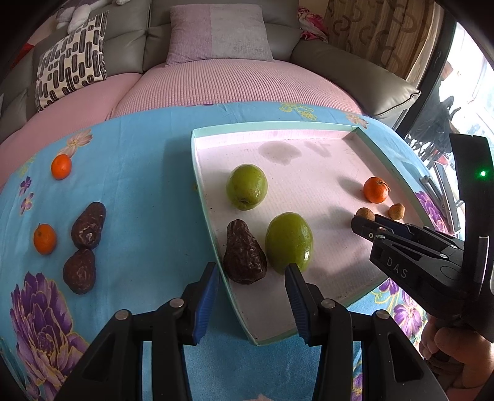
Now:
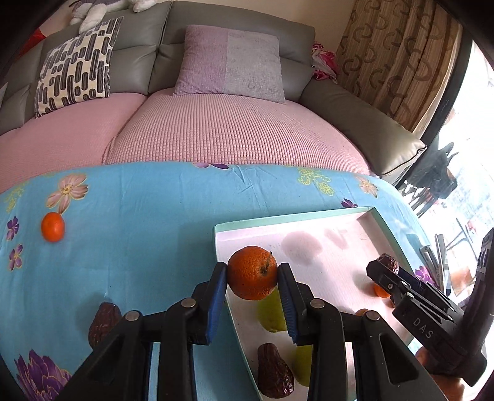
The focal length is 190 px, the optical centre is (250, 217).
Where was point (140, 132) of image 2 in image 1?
[137, 96]
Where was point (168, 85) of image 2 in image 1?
[161, 61]
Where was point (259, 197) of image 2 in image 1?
[239, 119]
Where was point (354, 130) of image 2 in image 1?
[344, 79]
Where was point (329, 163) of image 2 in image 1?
[315, 101]
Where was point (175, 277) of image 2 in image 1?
[159, 177]
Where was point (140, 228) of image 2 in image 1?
[134, 150]
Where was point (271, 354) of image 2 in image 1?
[238, 228]
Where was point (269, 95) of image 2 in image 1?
[256, 55]
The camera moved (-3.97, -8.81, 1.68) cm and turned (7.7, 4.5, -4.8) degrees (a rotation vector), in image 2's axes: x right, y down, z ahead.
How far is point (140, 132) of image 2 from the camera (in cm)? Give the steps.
Match in image 1: (137, 96)
Lens distortion: too large to triangulate
Estimated depth ≈ 31.6 cm
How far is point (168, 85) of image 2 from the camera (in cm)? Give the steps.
Match in image 1: (161, 61)
Lens distortion: too large to triangulate
Estimated depth ≈ 57.0 cm
